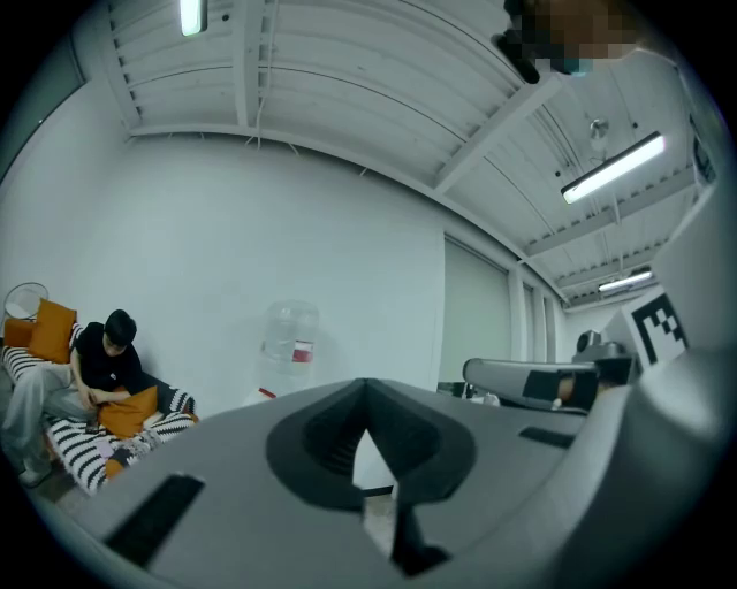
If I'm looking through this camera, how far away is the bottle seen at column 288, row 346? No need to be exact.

~71 centimeters

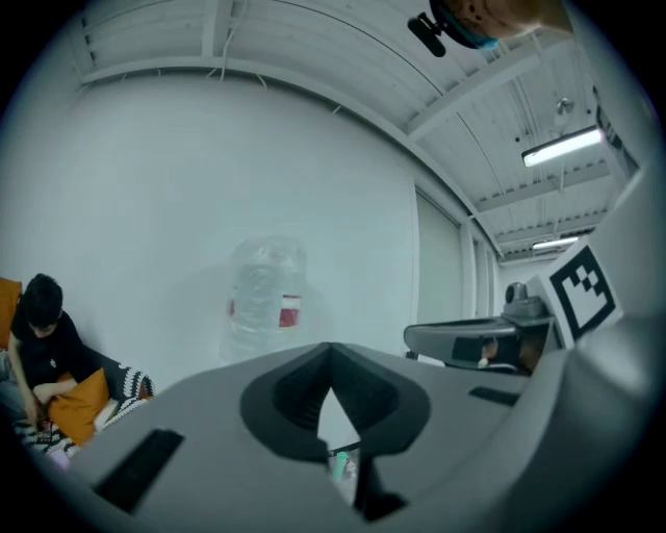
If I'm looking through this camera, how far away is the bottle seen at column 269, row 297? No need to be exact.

~43 centimeters

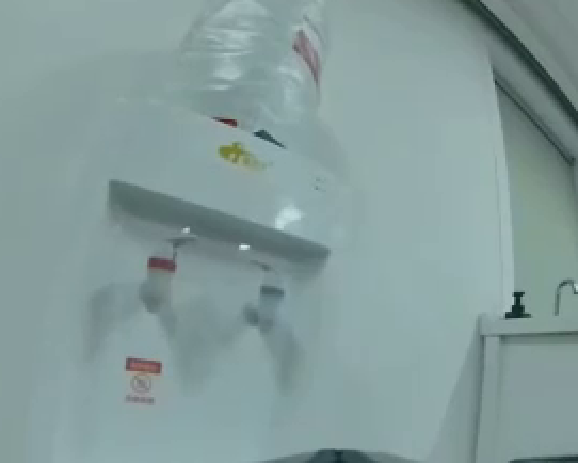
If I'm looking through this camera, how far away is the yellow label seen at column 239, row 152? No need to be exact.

~36 centimeters

